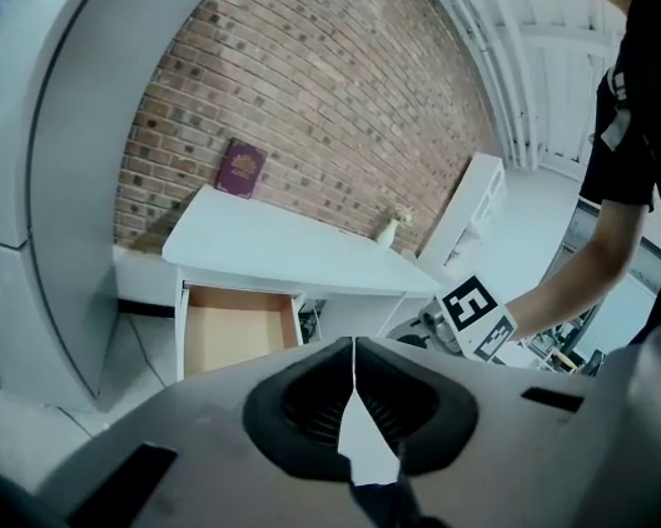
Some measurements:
From where the picture was taken, the surface at (274, 369) is about 3.1 inches away.
The distance of the surface at (518, 287) from the surface at (352, 319) is about 90.0 inches.
Straight-line distance, the surface at (289, 273) to the surface at (448, 303): 13.3 inches.
The real-world distance between the surface at (202, 247) and the surface at (274, 369) is approximately 14.5 inches.
The estimated depth of the surface at (448, 303) from the camera is 8.1 inches.
The surface at (352, 319) lies at roughly 42.6 inches from the camera.
Comparing how far the surface at (175, 244) and the surface at (289, 273) are from the camera, the nearer is the surface at (175, 244).
Of the surface at (518, 287) and the surface at (202, 247), the more remote from the camera is the surface at (518, 287).
